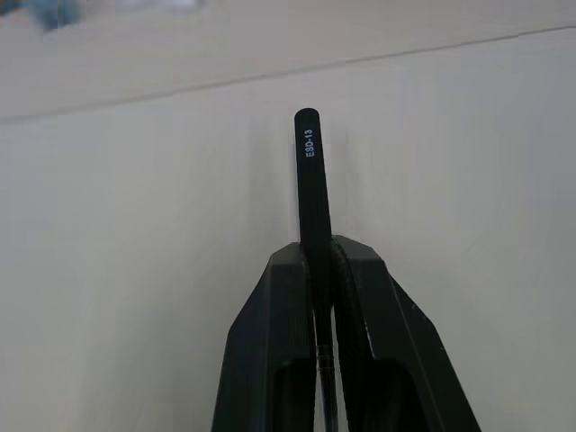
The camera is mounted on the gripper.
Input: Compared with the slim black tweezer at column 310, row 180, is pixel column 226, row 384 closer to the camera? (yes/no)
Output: Yes.
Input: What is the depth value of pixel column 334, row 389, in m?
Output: About 0.083 m.
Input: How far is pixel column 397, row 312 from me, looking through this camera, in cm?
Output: About 6.5 cm.
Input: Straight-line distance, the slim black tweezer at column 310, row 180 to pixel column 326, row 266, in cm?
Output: About 2.7 cm.
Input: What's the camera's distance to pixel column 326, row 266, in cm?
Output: About 8.8 cm.
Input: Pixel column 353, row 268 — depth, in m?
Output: About 0.072 m.
